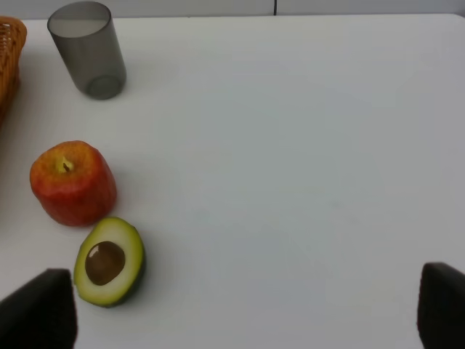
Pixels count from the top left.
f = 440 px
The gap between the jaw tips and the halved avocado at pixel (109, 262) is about 27.3 cm.
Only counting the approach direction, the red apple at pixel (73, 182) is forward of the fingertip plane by 26.4 cm.
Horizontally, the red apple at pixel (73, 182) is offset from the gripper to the left.
